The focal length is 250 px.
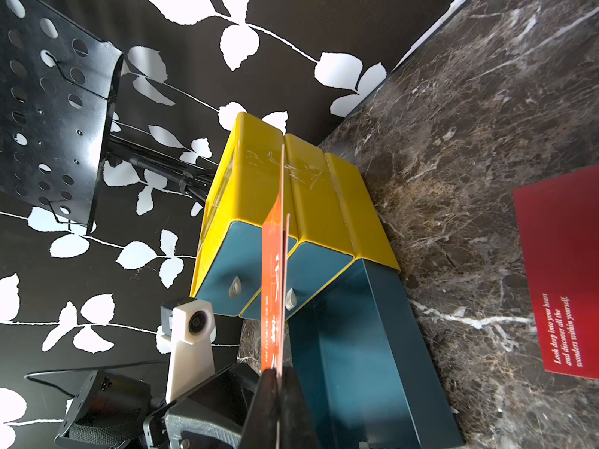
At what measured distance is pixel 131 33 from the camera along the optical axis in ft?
1.478

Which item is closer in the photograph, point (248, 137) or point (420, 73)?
point (248, 137)

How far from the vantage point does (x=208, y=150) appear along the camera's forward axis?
75.0 cm

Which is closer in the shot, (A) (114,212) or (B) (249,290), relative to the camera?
(B) (249,290)

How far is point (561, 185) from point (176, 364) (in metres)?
0.341

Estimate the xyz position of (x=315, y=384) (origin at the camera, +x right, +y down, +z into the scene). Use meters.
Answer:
(0.022, 0.224, 0.377)

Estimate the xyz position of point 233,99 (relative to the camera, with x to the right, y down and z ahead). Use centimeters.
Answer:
(-15.5, -26.7, 57.2)

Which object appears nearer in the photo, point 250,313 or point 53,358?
point 250,313

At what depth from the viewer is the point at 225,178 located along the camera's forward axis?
1.004 ft

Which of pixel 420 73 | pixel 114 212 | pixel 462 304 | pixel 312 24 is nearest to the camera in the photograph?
pixel 462 304

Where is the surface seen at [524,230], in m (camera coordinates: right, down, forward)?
(0.191, 0.005, 0.235)

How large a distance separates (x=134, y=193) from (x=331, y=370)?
0.728m

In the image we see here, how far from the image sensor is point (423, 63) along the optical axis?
396mm

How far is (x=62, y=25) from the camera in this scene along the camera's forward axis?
343 millimetres

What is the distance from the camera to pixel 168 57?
1.609 feet

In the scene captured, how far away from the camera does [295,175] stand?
32.2cm

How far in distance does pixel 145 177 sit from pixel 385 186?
72.9 cm

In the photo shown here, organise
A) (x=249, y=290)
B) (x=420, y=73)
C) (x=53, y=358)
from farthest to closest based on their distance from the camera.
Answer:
(x=53, y=358), (x=420, y=73), (x=249, y=290)

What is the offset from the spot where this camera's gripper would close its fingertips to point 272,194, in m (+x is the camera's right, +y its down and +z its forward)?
(-0.022, -0.083, 0.179)

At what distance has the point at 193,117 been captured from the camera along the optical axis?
2.072 ft

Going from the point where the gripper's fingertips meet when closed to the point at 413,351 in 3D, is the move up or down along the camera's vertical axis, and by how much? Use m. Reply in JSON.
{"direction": "down", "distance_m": 0.064}

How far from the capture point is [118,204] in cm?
71.0

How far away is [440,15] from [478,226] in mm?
321

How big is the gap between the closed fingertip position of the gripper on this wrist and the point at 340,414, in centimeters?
32.5

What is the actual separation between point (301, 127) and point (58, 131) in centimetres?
49.6

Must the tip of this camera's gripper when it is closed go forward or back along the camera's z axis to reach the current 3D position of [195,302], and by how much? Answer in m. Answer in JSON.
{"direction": "forward", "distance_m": 0.128}

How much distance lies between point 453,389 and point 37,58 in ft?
2.260
